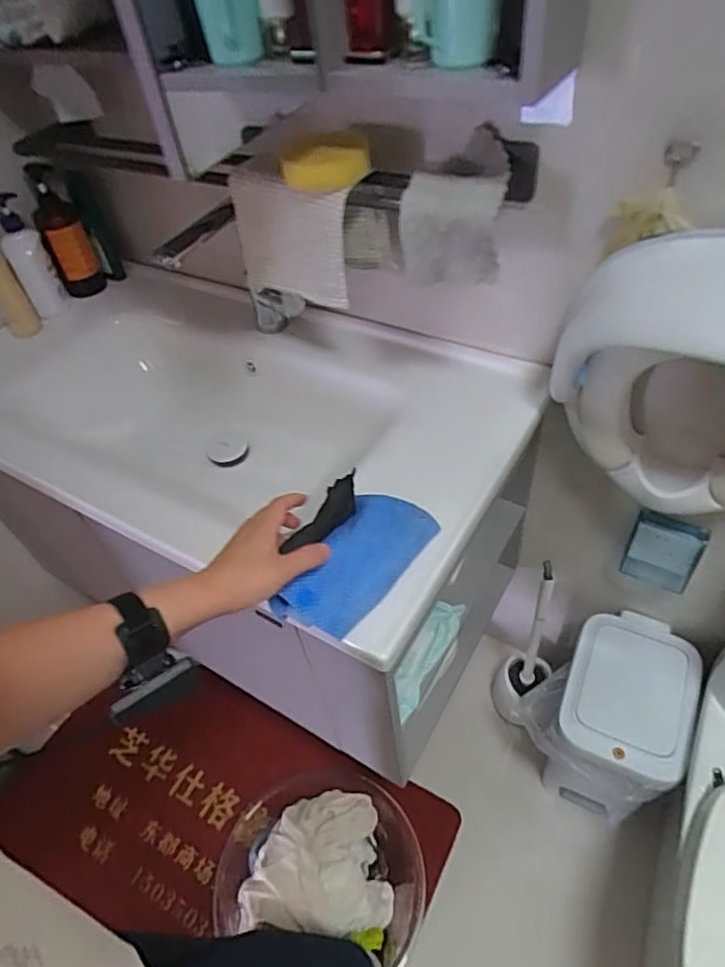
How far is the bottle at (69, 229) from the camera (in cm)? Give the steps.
Endpoints: (27, 163), (92, 296)
Actual size ≈ 25.3 cm
Apparent size = √((92 − 27)² + (296 − 163)²) = 148 px
Focal length ≈ 590 px
Distance = focal length × actual size / apparent size = 590 × 25.3 / 148 = 100.9 cm
